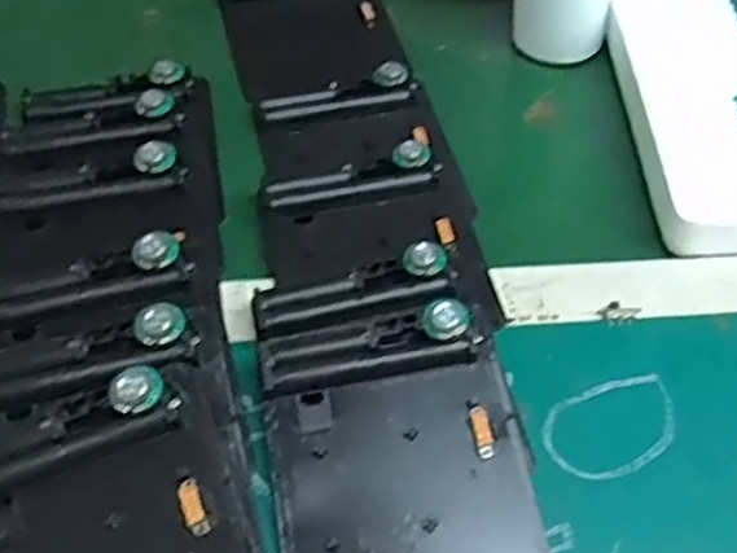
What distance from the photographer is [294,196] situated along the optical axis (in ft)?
1.55

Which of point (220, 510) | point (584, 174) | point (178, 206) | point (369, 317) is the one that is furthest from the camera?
point (584, 174)

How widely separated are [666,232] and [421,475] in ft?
0.67

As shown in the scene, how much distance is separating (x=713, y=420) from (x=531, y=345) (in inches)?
3.83

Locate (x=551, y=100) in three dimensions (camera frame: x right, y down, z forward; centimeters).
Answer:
(12.1, -11.6, 54.4)

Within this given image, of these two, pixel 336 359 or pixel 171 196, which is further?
pixel 171 196

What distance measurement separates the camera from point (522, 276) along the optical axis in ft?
1.45

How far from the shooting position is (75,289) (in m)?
0.43

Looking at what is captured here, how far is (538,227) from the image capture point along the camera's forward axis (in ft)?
1.64

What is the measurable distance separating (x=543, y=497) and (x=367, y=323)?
0.382 ft

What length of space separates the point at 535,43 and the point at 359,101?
13.1 cm

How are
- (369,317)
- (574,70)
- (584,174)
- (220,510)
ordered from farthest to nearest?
(574,70), (584,174), (369,317), (220,510)

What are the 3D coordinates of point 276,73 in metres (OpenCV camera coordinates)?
(-0.058, -0.134, 0.583)

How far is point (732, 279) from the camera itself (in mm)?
433

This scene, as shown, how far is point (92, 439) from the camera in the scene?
35.7cm

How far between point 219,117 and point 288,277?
0.16m

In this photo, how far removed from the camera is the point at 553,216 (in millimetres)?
499

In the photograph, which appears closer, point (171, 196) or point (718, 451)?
point (718, 451)

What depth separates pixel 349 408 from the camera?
38.1cm

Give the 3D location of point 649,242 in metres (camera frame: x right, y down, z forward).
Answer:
(0.163, -0.020, 0.464)

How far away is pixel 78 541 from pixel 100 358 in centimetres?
8.3

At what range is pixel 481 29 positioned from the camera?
0.60 metres

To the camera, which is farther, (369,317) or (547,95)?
(547,95)
